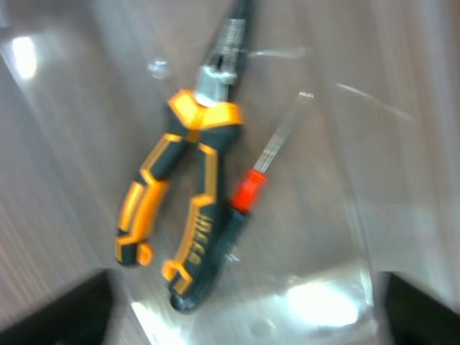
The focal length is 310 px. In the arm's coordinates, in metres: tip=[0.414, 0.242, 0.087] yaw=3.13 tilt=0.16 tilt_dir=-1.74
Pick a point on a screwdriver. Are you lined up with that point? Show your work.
Screwdriver: at (246, 195)
Spot straight below the gripper: (246, 189)
Error right in the image ≈ 0.000 m
Error up in the image ≈ -0.004 m
Image right, in the arm's axes = (cos(yaw), sin(yaw)) = (cos(3.13), sin(3.13)) = (-1.000, 0.012)
Image up, in the arm's axes = (-sin(yaw), cos(yaw)) = (-0.012, -1.000)
Move = error right × image right + error up × image up = 0.000 × (-1.000, 0.012) + (-0.004) × (-0.012, -1.000) = (0.000, 0.004) m
New position = tip + move = (0.414, 0.242) + (0.000, 0.004) = (0.414, 0.246) m
Length of the move = √(0.000² + 0.004²) = 0.004 m
Lined up (within 0.02 m)? 0.004 < 0.02, so yes
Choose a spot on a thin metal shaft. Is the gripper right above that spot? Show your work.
Thin metal shaft: at (288, 124)
Spot straight below the gripper: (246, 189)
Error right in the image ≈ 0.024 m
Error up in the image ≈ 0.037 m
Image right, in the arm's axes = (cos(yaw), sin(yaw)) = (cos(3.13), sin(3.13)) = (-1.000, 0.012)
Image up, in the arm's axes = (-sin(yaw), cos(yaw)) = (-0.012, -1.000)
Move = error right × image right + error up × image up = 0.024 × (-1.000, 0.012) + 0.037 × (-0.012, -1.000) = (-0.024, -0.037) m
New position = tip + move = (0.414, 0.242) + (-0.024, -0.037) = (0.390, 0.205) m
Length of the move = √((-0.024)² + (-0.037)²) = 0.044 m
Lined up (within 0.02 m)? 0.044 ≥ 0.02, so no
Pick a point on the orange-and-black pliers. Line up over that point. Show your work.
Orange-and-black pliers: at (204, 116)
Spot straight below the gripper: (246, 189)
Error right in the image ≈ -0.021 m
Error up in the image ≈ 0.043 m
Image right, in the arm's axes = (cos(yaw), sin(yaw)) = (cos(3.13), sin(3.13)) = (-1.000, 0.012)
Image up, in the arm's axes = (-sin(yaw), cos(yaw)) = (-0.012, -1.000)
Move = error right × image right + error up × image up = -0.021 × (-1.000, 0.012) + 0.043 × (-0.012, -1.000) = (0.020, -0.043) m
New position = tip + move = (0.414, 0.242) + (0.020, -0.043) = (0.434, 0.199) m
Length of the move = √(0.020² + (-0.043)²) = 0.047 m
Lined up before moving (within 0.02 m)? 0.047 ≥ 0.02, so no
